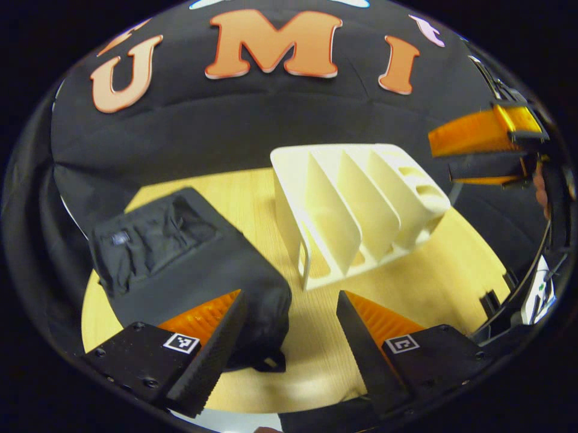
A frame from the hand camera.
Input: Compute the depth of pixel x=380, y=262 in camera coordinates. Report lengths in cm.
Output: 37.9
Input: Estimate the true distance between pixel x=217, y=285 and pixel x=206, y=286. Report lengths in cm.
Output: 1.8
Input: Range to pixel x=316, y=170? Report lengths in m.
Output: 0.395
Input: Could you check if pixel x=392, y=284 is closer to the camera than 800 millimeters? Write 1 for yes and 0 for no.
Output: 1
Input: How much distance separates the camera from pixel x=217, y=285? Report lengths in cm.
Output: 28.0
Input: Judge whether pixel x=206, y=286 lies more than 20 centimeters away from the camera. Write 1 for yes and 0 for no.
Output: 1
